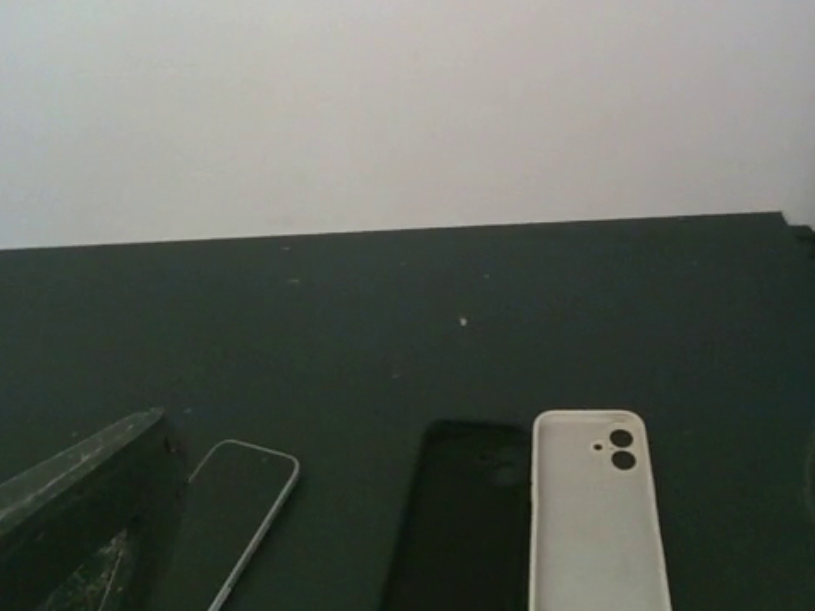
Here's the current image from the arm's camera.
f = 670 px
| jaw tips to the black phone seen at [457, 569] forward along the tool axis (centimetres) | 18.4 |
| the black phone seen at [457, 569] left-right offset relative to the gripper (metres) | left: 0.017 |
